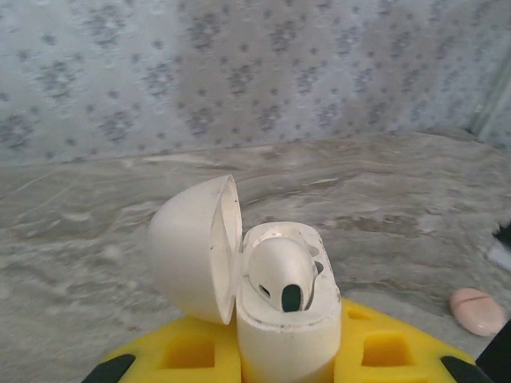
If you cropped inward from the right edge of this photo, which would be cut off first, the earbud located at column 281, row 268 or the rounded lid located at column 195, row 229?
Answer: the earbud
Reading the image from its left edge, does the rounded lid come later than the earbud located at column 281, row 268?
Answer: no
